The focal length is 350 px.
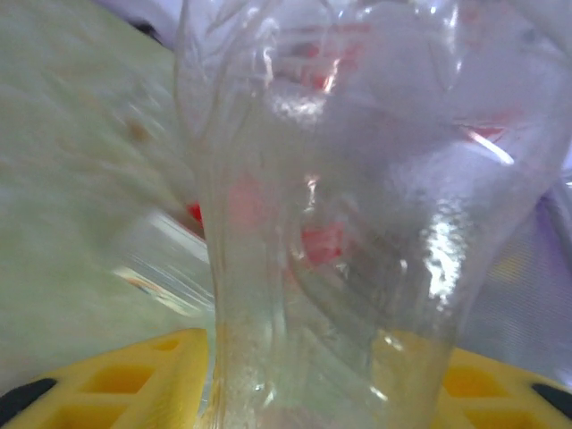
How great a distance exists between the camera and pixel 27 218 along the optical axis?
272 millimetres

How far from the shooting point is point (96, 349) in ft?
0.905

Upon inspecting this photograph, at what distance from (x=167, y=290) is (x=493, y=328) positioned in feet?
1.099

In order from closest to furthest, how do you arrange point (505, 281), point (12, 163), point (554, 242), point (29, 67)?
point (12, 163) < point (29, 67) < point (554, 242) < point (505, 281)

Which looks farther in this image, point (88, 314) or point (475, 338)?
point (475, 338)

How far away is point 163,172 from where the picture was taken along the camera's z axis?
1.219ft

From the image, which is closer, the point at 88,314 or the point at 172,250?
the point at 88,314

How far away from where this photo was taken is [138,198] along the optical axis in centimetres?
34.2

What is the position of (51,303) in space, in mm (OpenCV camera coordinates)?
(-179, 68, 266)

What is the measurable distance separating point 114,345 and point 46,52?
275mm

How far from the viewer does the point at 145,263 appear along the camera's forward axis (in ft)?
1.071

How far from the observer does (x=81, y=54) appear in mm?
349

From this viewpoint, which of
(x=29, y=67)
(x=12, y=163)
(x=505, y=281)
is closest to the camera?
(x=12, y=163)

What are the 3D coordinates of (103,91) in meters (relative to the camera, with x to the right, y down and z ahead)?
(-0.185, -0.124, 0.353)

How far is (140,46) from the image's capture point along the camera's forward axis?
0.403 m

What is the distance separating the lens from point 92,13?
373mm

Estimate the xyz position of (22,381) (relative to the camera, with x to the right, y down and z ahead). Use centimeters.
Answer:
(-18.2, 11.6, 24.1)

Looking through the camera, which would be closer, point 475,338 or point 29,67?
point 29,67

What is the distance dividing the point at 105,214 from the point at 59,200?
0.037 metres

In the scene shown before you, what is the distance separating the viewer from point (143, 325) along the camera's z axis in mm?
307

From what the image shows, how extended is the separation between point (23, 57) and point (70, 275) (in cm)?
20.0

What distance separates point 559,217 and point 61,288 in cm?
44.9

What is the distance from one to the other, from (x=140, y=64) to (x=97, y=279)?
0.246 m
